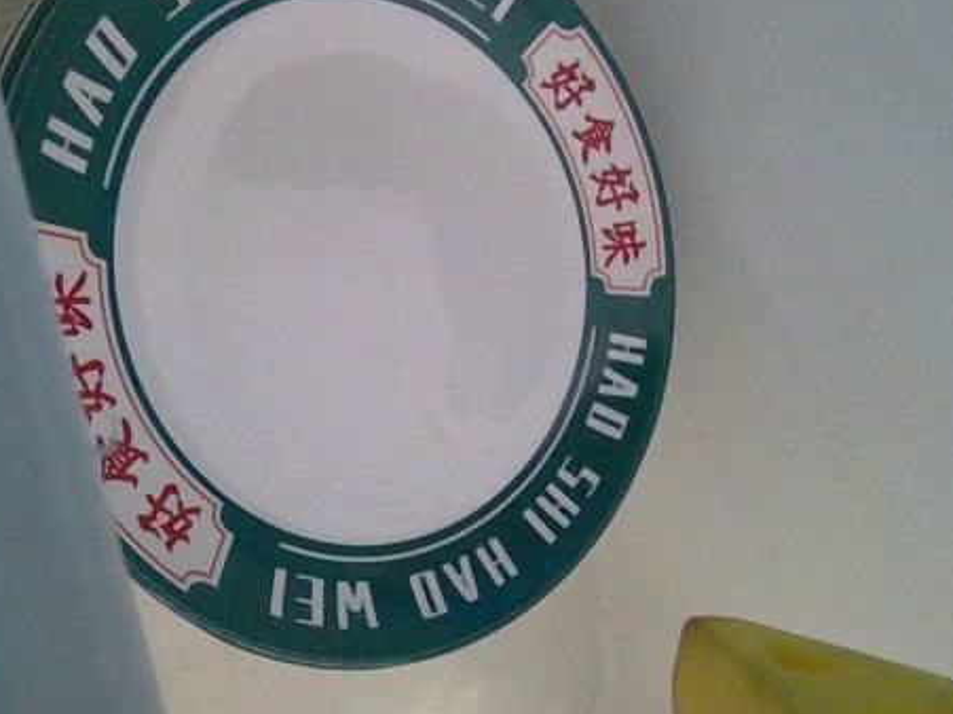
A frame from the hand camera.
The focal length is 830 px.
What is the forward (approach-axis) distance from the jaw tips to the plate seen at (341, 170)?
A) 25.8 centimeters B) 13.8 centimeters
B)
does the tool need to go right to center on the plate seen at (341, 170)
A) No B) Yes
A)
